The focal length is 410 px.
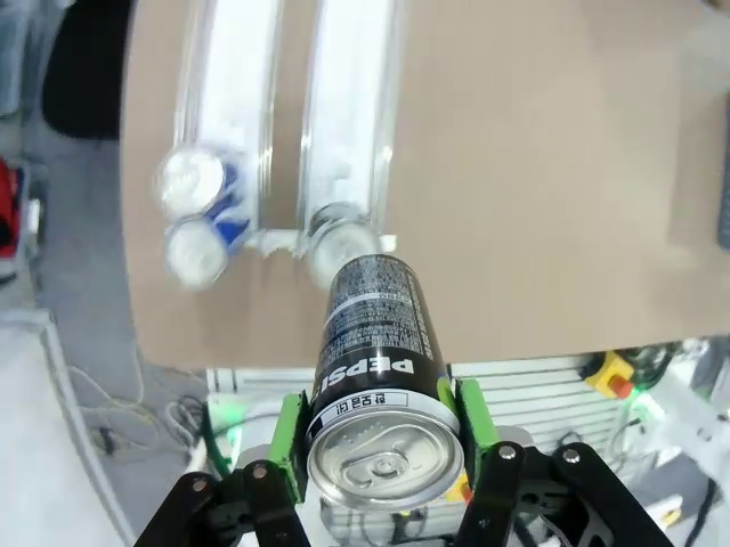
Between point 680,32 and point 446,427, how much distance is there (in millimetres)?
670

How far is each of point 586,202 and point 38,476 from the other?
190.9 cm

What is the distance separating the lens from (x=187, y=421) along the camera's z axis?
1492mm

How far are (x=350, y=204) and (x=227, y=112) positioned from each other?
0.527 ft

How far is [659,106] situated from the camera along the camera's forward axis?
43.3cm

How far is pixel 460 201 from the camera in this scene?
1.456 feet

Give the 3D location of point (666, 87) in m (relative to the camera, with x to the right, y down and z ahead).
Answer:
(0.413, -0.293, 0.424)

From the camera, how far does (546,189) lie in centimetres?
45.3

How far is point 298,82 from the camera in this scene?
375 millimetres

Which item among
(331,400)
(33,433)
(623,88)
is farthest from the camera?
(33,433)

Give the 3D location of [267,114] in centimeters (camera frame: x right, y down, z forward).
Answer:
(-10.7, -18.2, 38.0)

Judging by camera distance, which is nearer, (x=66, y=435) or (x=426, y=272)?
(x=426, y=272)

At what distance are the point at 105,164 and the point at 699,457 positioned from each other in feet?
5.99

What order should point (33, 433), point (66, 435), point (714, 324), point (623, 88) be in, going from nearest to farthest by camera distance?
1. point (623, 88)
2. point (714, 324)
3. point (33, 433)
4. point (66, 435)

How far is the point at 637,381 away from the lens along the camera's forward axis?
73.5 centimetres

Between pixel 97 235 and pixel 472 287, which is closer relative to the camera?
pixel 472 287

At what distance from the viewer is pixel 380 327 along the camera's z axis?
160 mm

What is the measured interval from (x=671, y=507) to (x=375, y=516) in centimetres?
86.3

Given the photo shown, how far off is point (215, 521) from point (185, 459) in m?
1.79

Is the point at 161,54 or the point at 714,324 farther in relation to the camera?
the point at 714,324

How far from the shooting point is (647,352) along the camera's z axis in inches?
29.09

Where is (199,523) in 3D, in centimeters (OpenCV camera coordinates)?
(-4.6, 6.0, 9.0)

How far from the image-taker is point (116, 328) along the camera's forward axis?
52.95 inches
